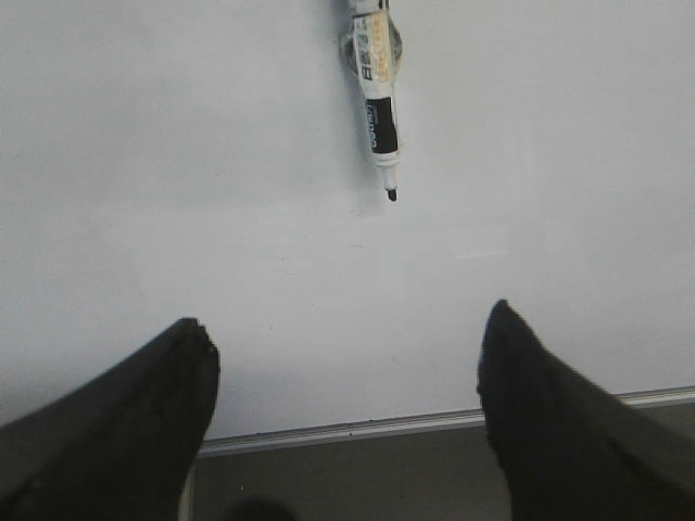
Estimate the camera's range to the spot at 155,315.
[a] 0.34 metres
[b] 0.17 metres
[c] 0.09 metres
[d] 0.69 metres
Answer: a
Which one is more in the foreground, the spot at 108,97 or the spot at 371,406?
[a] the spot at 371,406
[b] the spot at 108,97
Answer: b
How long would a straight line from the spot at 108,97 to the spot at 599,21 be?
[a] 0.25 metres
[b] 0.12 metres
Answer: a
